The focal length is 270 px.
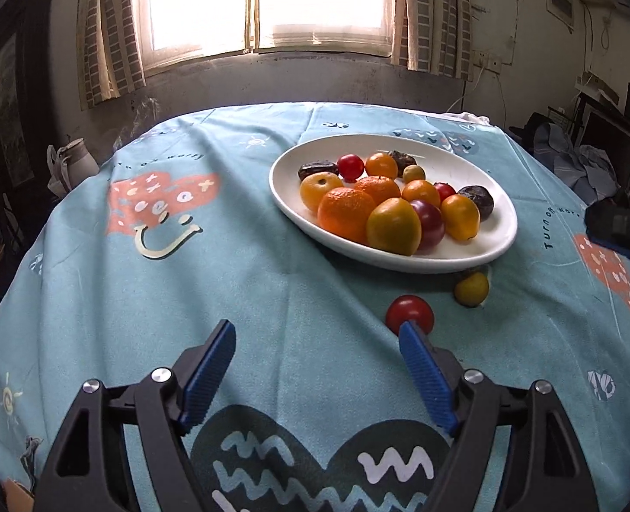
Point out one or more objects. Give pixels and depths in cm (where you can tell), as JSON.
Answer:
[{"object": "white jug", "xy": [74, 160]}, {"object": "small yellow fruit", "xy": [471, 288], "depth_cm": 16.9}, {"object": "red tomato", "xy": [410, 312], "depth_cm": 15.0}, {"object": "light blue printed cloth", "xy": [186, 281], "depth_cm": 18.6}, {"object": "white oval plate", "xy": [495, 238], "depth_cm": 20.8}]

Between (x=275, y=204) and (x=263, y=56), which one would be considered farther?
(x=263, y=56)

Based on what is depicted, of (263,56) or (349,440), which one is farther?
(263,56)

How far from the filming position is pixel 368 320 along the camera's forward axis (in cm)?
16.2

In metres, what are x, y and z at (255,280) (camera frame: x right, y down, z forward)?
(-0.043, 0.018, 0.190)

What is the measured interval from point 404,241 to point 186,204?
0.700 ft

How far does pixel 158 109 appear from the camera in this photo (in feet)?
2.727

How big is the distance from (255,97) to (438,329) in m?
1.070

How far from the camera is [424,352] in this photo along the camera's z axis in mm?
89

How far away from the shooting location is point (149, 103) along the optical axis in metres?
0.794

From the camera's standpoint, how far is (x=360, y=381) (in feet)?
0.462

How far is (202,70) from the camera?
0.803 metres

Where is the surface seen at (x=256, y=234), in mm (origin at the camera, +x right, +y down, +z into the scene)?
(-49, -18, 220)

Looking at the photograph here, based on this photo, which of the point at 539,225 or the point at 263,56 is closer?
the point at 539,225

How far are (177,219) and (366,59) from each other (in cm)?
100.8

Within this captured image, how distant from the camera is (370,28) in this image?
745mm

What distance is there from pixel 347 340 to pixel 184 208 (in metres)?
0.201

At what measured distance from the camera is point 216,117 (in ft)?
1.680
